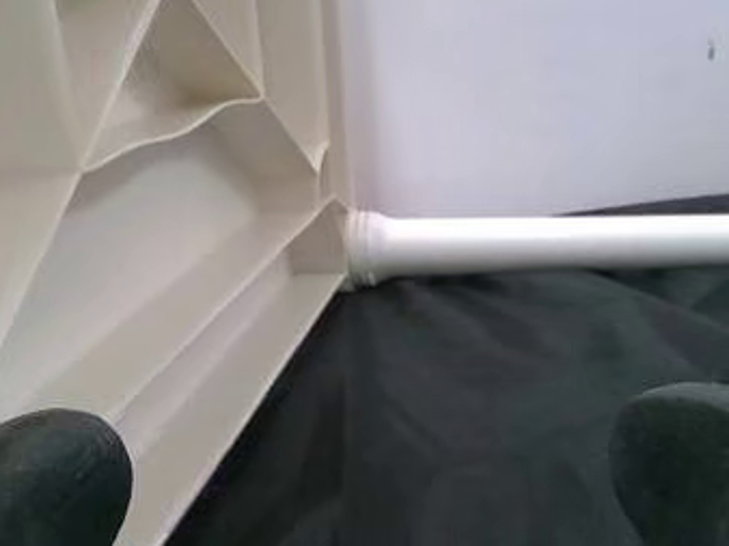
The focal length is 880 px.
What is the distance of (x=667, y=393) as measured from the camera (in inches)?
3.77

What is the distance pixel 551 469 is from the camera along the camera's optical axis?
0.33 meters

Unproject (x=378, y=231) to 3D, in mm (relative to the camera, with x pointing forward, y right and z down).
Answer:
(597, 8, -27)

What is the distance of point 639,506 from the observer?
97 millimetres

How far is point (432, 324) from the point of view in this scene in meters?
0.51

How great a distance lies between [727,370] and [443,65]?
0.31m

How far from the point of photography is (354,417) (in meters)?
0.39

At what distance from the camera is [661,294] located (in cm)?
52.4

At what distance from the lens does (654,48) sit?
0.63 meters

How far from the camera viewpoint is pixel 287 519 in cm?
31.3

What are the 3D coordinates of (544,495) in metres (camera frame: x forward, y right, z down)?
(0.311, 0.064, 0.079)

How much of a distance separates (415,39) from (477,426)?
332 millimetres

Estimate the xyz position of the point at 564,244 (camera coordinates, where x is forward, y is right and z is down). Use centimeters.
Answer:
(58.8, 13.0, -1.8)

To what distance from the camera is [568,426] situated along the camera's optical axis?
1.191ft
